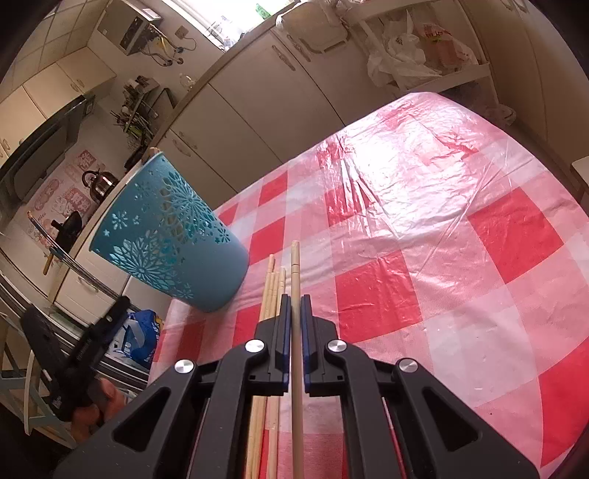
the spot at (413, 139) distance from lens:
8 inches.
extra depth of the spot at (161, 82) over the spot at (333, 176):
35 inches.
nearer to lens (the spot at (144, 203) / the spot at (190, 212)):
The spot at (144, 203).
